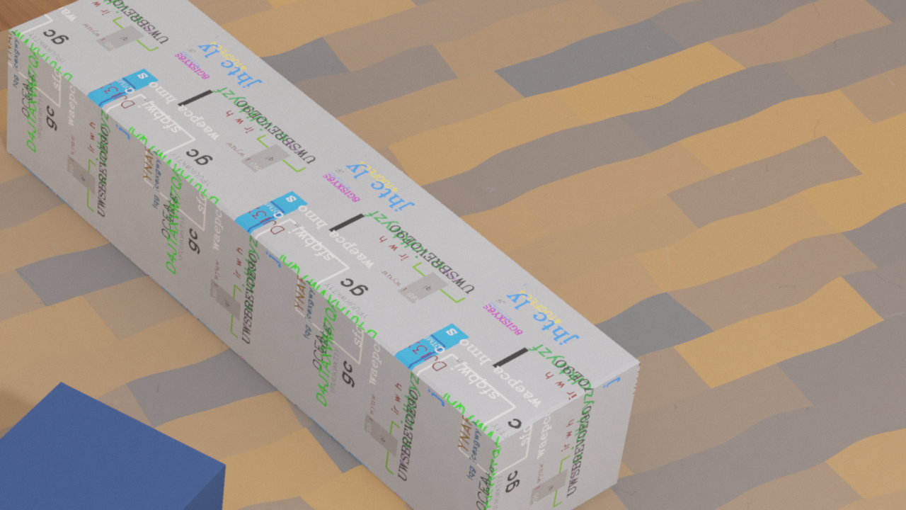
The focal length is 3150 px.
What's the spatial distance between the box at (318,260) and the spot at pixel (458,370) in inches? 1.8 inches
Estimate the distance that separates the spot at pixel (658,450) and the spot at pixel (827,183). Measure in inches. 4.6 inches
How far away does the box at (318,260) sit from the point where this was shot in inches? 28.5 inches
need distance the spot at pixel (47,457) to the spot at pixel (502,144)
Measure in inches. 8.1 inches
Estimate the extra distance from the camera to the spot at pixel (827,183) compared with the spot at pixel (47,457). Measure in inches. 6.5 inches
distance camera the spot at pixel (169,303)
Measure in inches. 30.2 inches
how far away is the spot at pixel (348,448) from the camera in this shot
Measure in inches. 28.9 inches
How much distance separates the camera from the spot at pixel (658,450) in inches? 29.4 inches
